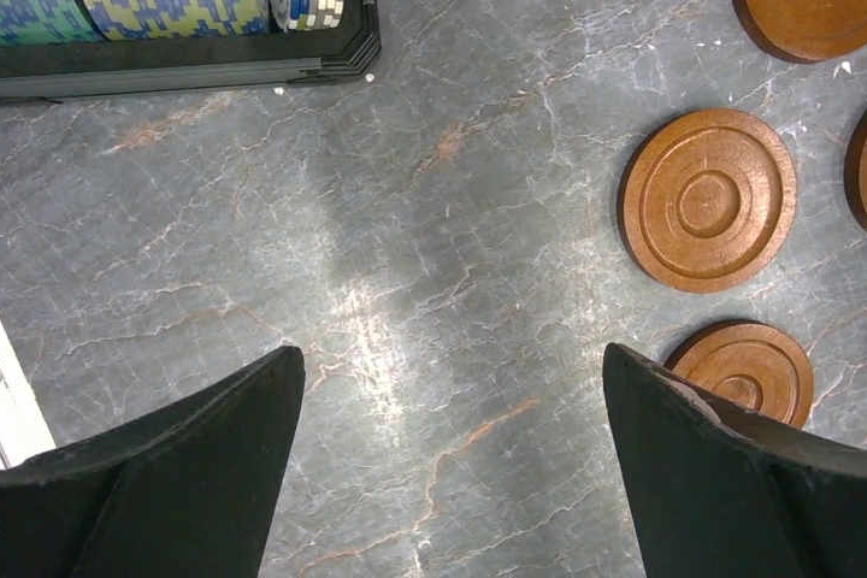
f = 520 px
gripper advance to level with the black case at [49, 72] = 0.133 m.
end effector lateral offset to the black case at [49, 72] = Left 0.172 m.
